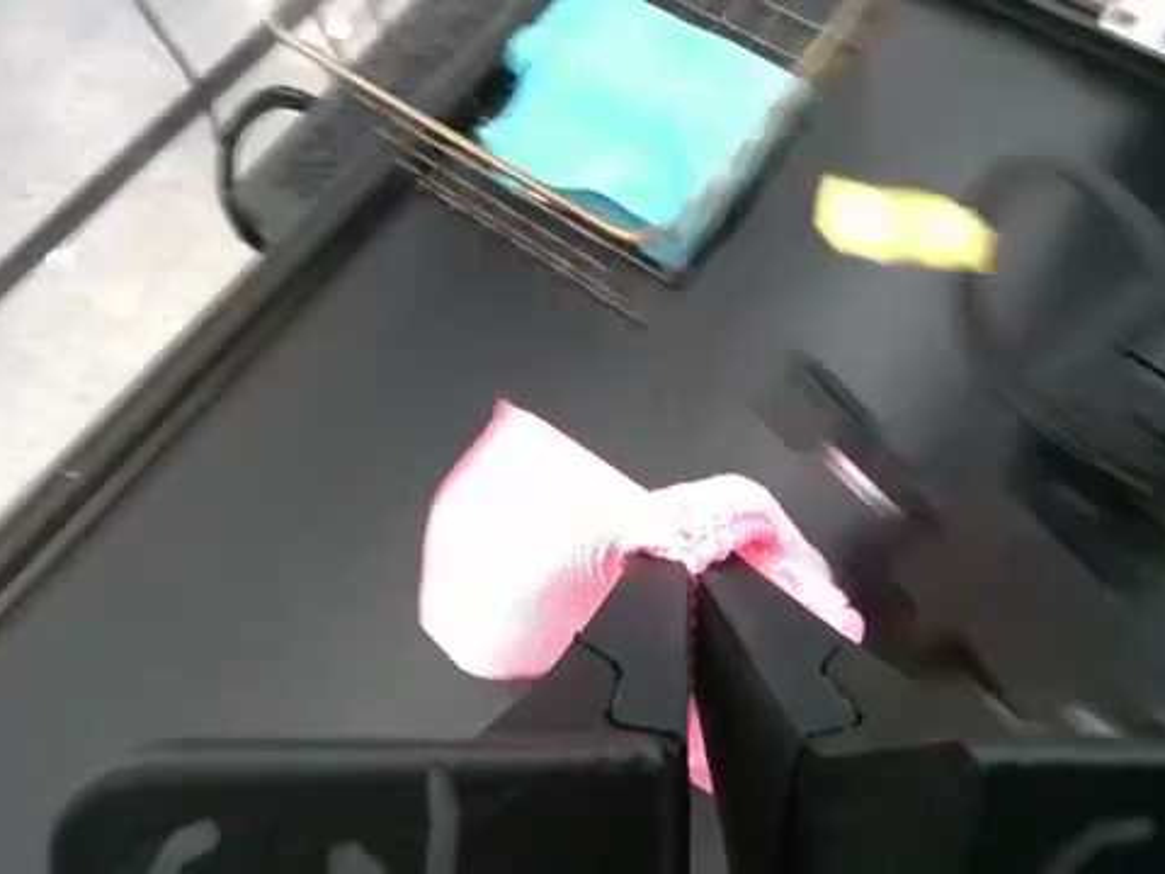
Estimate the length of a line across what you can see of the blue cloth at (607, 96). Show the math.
Physical span: about 14.4 cm
Edges: (510, 43), (731, 164)
Apparent span = sqrt((731 - 510)^2 + (164 - 43)^2) = 252 px
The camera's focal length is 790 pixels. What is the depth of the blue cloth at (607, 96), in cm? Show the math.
Depth = focal length * physical span / apparent span = 790 * 14.4 / 252 = 45.1 cm
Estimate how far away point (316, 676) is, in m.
0.371
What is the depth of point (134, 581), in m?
0.393
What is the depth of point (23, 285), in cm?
145.6
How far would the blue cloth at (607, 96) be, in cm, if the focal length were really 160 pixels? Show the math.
Depth = focal length * physical span / apparent span = 160 * 14.4 / 252 = 9.1 cm
